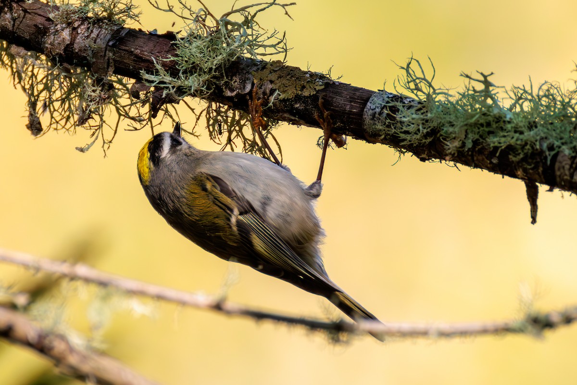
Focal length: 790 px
1. How far away from the viewer does point 262,205 sit?
22.9 cm.
2. whats closer to the camera point 525,158 or the bird hanging upside down
Point 525,158.
3. From point 252,253, how far is the bird hanging upside down located at 241,213?
1.2 cm.
4. For this image, determine the depth of point 170,142.
23.7 cm.
5. i need the depth for point 252,253
22.4 cm.
